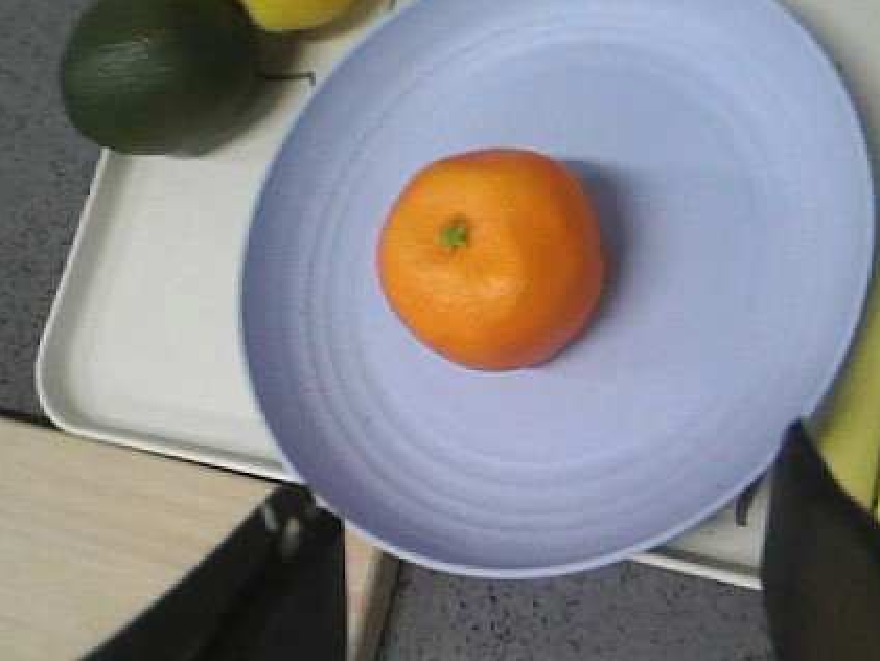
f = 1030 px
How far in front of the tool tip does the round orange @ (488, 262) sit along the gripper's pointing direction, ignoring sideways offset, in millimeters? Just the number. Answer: 193
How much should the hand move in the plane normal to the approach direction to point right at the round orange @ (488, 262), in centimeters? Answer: 1.6 to the left; 3.6 down
